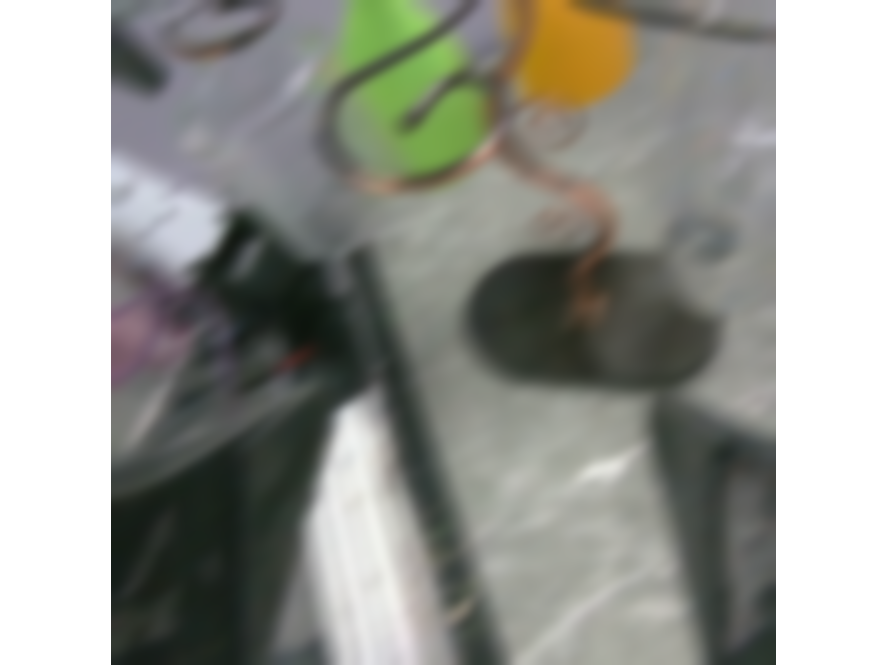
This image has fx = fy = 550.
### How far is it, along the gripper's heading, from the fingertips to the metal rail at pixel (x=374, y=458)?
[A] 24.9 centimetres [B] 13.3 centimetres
[B] 13.3 centimetres

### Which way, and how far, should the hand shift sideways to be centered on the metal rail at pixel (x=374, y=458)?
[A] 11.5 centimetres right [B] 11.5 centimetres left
[B] 11.5 centimetres left

